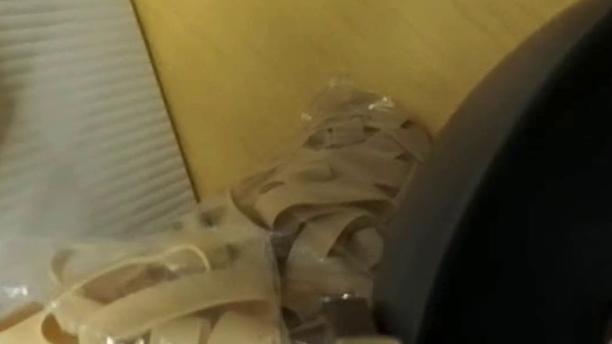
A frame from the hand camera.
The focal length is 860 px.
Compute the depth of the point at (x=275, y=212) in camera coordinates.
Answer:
~30.1 cm.
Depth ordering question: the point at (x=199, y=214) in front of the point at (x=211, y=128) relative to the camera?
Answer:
Yes.
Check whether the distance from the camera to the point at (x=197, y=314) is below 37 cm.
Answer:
Yes.
